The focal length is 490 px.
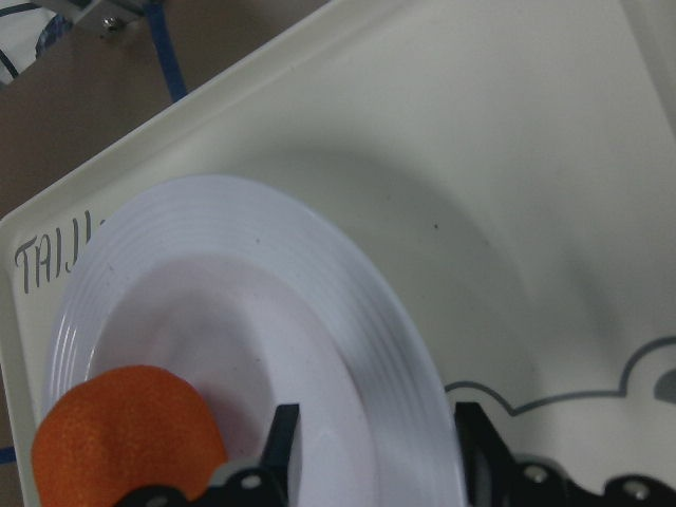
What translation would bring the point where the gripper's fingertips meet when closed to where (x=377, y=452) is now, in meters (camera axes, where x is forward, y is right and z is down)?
(0.016, 0.002, 0.014)

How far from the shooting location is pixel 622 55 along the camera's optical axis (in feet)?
0.517

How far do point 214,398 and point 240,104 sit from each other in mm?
138

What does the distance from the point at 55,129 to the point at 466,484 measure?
299 millimetres

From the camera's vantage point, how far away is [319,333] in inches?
7.77

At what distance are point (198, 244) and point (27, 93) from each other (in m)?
0.202

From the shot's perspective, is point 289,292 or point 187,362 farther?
point 187,362

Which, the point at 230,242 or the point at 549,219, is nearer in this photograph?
the point at 549,219

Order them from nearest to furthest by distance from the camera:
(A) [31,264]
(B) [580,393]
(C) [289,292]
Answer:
(B) [580,393], (C) [289,292], (A) [31,264]

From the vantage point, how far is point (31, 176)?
1.022 feet

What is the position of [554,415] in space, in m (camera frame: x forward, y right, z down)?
(0.167, 0.073, 0.055)

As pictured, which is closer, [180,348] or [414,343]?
[414,343]

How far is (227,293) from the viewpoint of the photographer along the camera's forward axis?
8.52 inches

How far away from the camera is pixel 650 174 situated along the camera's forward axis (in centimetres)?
15.4

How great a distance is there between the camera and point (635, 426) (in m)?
0.156

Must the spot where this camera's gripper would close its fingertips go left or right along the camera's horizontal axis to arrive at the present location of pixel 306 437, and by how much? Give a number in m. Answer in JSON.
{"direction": "left", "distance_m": 0.026}

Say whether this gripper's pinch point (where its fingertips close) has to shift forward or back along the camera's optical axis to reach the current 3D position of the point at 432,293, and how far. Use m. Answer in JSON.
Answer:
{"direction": "forward", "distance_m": 0.027}

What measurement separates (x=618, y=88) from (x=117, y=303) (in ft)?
0.726

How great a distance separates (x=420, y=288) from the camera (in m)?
0.189

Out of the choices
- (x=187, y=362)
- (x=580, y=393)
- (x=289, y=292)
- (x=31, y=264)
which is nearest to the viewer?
(x=580, y=393)

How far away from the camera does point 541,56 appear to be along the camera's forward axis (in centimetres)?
16.9

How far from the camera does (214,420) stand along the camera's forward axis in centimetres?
22.8

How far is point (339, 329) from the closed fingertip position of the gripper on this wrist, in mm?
37

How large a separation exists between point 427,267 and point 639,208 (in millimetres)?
72

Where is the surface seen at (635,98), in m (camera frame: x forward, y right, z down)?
(0.156, 0.094, -0.049)

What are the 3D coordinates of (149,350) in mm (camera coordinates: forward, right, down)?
(237, -92, 47)

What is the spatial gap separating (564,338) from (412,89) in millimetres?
107
